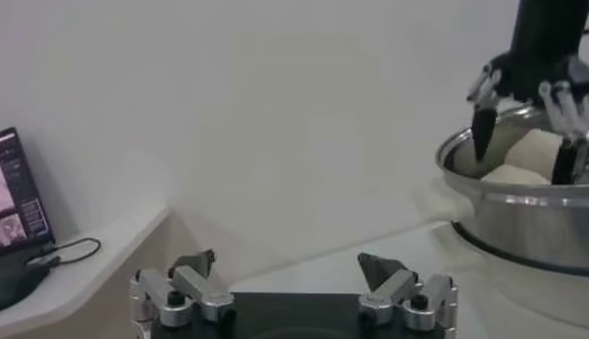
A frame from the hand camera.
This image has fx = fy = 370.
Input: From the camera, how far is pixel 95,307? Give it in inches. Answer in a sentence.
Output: The camera is separated from pixel 95,307 by 31.9 in.
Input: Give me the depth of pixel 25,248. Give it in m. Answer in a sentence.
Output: From the viewpoint of this photo, pixel 25,248 is 0.740 m away.
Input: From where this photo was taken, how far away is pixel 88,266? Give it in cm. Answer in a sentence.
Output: The range from the camera to pixel 88,266 is 53.9 cm.
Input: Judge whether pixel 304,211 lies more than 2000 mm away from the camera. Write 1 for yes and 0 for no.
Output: 0
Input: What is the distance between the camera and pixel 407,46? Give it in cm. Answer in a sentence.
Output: The range from the camera to pixel 407,46 is 67.4 cm.
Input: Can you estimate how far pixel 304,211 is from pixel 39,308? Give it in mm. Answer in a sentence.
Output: The actual distance between pixel 39,308 and pixel 304,211 is close to 467 mm.
